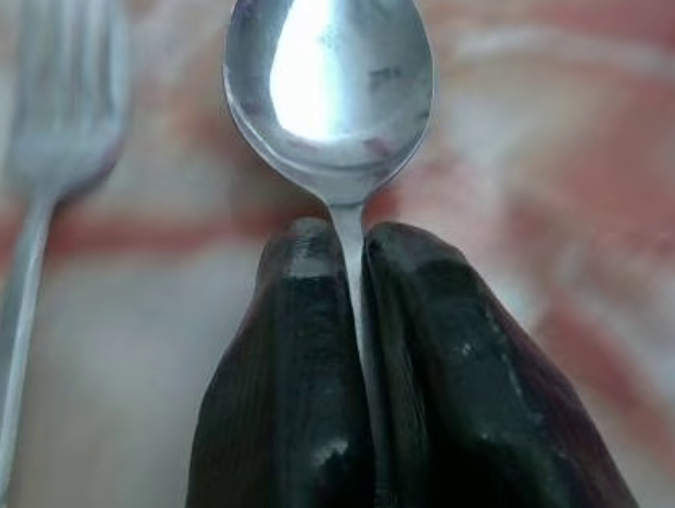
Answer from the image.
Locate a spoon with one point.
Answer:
[329, 61]
